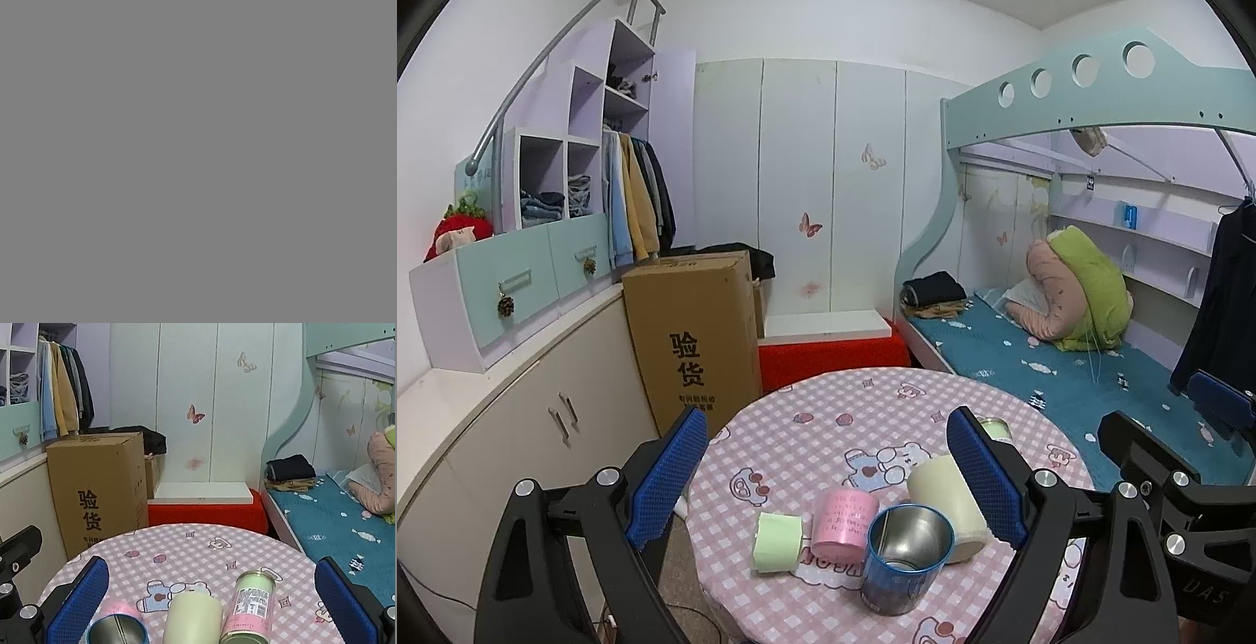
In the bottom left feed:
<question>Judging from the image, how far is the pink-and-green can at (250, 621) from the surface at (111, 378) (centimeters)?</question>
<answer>The distance is about 177.8 cm.</answer>
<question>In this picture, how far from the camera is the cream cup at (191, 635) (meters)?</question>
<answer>Close to 0.274 m.</answer>
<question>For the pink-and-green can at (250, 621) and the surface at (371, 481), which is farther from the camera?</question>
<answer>The surface at (371, 481) lies farther out.</answer>
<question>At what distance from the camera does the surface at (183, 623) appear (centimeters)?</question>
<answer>Estimated at 29.0 cm.</answer>
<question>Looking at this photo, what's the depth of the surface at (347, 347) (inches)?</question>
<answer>Roughly 40.3 in.</answer>
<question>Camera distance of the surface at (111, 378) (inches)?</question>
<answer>Looks like 65.2 in.</answer>
